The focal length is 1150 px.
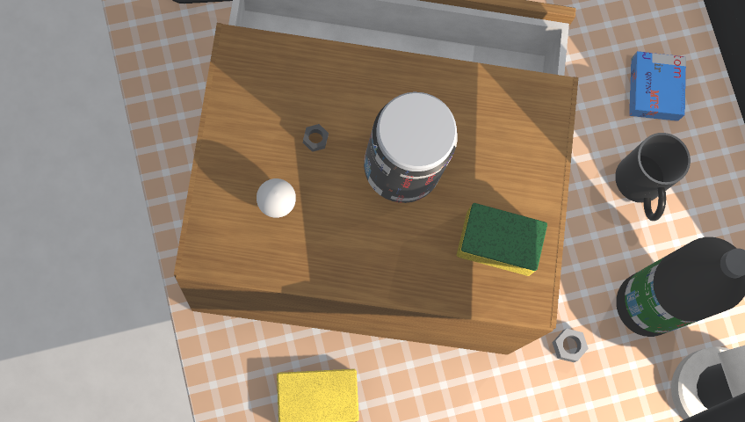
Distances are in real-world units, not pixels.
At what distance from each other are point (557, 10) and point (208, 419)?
0.668 metres

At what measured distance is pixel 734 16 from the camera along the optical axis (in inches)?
61.71

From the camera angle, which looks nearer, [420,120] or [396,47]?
[420,120]

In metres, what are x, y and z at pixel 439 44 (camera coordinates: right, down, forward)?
(0.085, -0.212, 1.457)

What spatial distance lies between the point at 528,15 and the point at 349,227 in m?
0.344

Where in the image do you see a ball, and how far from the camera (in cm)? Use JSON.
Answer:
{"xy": [276, 198], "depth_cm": 122.7}

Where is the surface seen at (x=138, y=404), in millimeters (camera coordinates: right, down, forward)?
(-466, 386, 2284)

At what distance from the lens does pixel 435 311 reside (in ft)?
4.122

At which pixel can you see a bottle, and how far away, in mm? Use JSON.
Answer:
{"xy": [683, 287], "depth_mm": 1303}

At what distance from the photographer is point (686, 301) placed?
4.291 ft

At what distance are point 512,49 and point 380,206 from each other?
1.042 ft

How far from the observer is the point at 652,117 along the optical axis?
159.6cm

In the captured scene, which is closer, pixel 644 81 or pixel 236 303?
pixel 236 303

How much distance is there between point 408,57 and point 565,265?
399mm

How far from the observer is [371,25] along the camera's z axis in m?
1.440

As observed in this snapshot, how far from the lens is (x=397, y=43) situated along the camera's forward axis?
4.766 feet

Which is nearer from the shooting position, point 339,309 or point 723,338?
point 339,309

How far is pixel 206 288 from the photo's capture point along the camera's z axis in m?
1.286

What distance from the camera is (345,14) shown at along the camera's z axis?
1.418 meters
